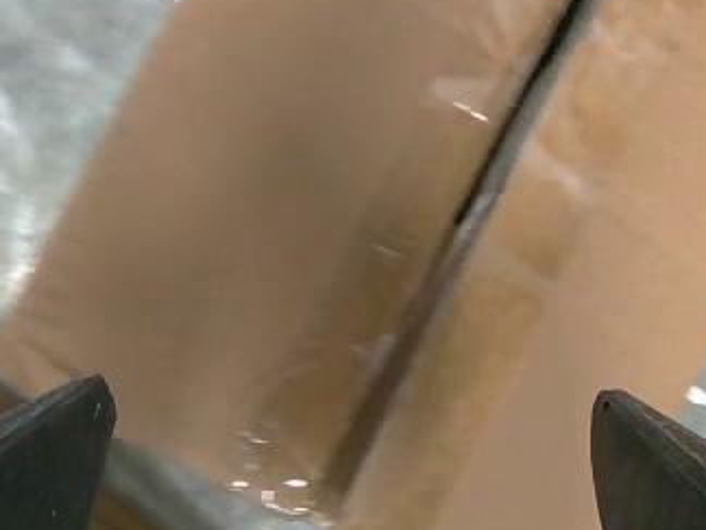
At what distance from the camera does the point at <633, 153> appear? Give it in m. Roughly 0.211 m
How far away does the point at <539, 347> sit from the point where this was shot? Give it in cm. Roughly 20.8 cm
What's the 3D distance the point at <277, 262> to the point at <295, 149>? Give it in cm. Roughly 2.6 cm
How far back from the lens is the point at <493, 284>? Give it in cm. Roughly 20.3 cm
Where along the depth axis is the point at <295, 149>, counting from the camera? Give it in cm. Roughly 19.8 cm
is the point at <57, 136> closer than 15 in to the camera Yes
